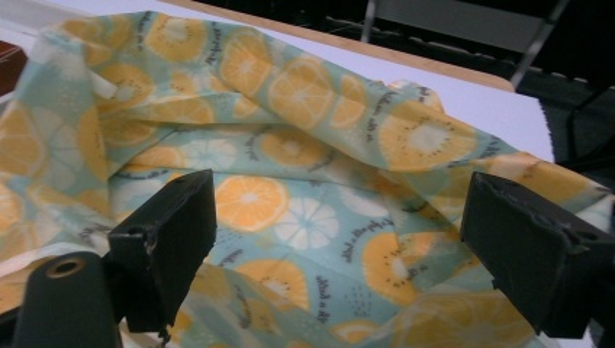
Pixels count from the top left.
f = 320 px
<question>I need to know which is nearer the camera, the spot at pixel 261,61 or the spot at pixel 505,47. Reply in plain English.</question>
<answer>Between the spot at pixel 261,61 and the spot at pixel 505,47, the one that comes first in depth is the spot at pixel 261,61.</answer>
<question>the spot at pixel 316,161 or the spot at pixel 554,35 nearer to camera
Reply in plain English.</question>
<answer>Of the spot at pixel 316,161 and the spot at pixel 554,35, the lower depth value goes to the spot at pixel 316,161.</answer>
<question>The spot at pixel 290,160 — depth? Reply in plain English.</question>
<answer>The camera sees the spot at pixel 290,160 at a depth of 236 millimetres.</answer>
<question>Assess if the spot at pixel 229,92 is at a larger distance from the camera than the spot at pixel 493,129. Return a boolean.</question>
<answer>False</answer>
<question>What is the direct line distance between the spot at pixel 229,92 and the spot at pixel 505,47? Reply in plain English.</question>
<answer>Going straight from the spot at pixel 229,92 to the spot at pixel 505,47 covers 1671 millimetres.</answer>
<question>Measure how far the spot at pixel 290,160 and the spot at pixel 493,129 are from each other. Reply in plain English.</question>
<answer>A string stretched from the spot at pixel 290,160 to the spot at pixel 493,129 would measure 208 millimetres.</answer>
